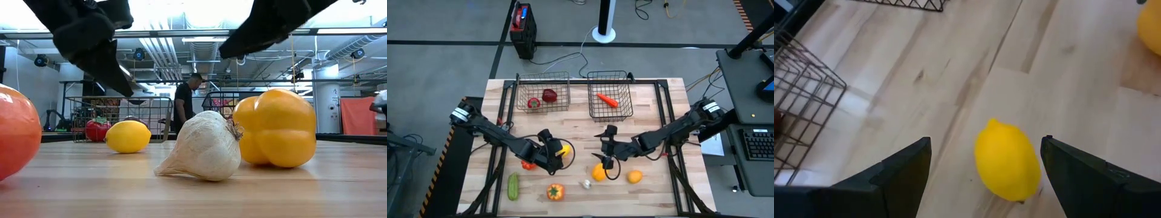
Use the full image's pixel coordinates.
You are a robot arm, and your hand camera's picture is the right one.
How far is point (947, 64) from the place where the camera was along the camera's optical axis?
0.824 feet

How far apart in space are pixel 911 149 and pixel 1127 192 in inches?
3.06

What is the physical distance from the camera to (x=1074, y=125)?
19.1 cm

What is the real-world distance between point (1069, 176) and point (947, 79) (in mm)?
188

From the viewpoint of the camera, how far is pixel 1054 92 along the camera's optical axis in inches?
8.19

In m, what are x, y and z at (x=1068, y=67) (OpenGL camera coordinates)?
(0.110, 0.048, -0.215)

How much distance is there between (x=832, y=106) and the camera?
264 mm

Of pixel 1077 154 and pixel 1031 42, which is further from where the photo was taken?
pixel 1031 42

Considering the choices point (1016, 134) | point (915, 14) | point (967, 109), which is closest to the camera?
point (1016, 134)

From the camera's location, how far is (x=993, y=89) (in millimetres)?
224

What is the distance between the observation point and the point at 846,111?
0.26 meters

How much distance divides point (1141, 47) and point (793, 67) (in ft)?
1.56

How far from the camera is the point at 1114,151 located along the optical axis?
0.577 feet

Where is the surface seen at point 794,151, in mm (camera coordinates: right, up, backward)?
(-224, -52, -249)

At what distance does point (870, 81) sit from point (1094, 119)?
10.80 inches

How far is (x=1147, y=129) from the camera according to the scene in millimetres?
177

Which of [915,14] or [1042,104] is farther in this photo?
[915,14]
